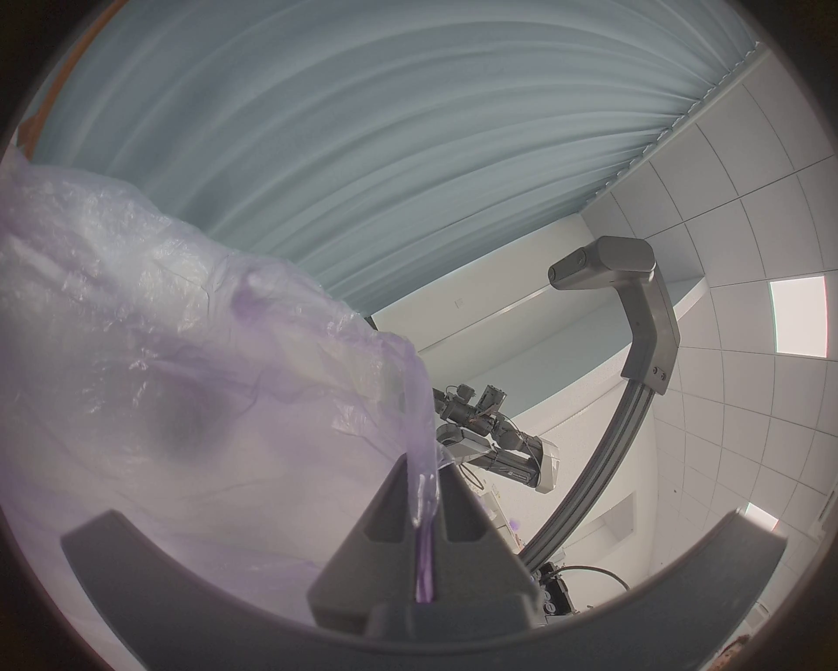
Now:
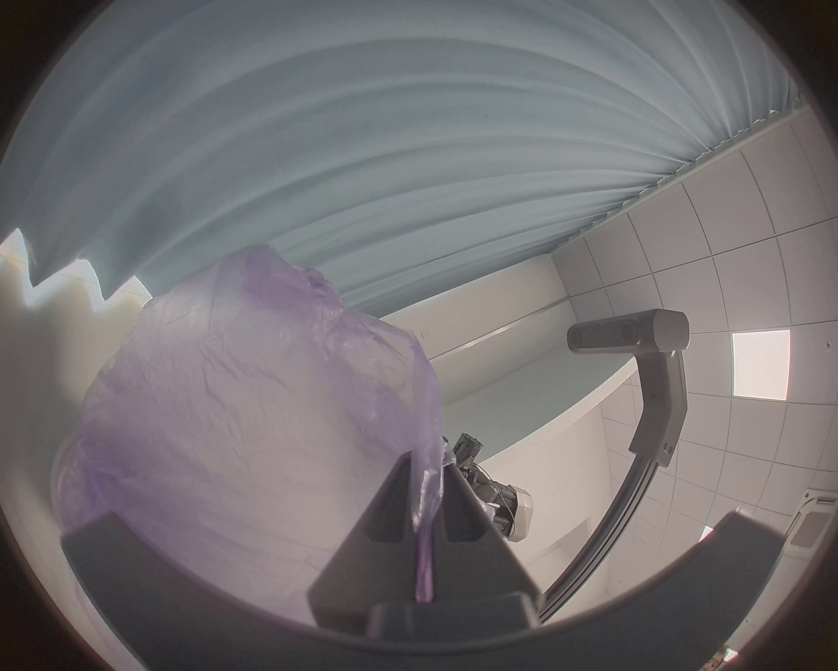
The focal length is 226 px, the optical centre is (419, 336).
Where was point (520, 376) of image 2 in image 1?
[557, 339]
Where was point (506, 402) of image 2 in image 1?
[542, 363]
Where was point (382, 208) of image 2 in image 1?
[390, 174]
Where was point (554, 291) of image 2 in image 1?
hidden
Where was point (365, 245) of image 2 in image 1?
[383, 210]
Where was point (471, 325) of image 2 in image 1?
[505, 290]
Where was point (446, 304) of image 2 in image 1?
[478, 272]
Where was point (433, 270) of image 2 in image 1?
[456, 234]
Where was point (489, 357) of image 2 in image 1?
[525, 321]
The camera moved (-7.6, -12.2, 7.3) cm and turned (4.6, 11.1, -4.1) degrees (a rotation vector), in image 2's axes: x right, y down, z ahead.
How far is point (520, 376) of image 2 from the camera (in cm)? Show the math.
Match in image 1: (557, 339)
Lens distortion: too large to triangulate
Depth by eye ≈ 208.1 cm
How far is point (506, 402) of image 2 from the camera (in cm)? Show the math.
Match in image 1: (542, 363)
Lens distortion: too large to triangulate
Depth by eye ≈ 169.9 cm
